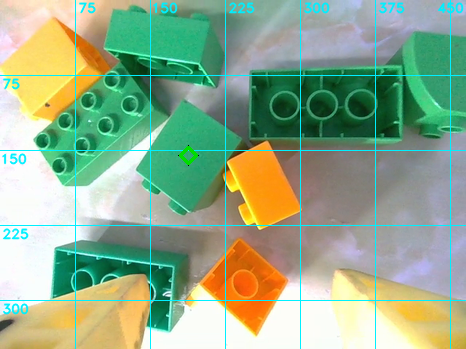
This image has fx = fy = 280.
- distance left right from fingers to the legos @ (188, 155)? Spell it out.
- Left by twenty-one millimetres.
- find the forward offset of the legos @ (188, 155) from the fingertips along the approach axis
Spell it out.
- Forty-four millimetres.
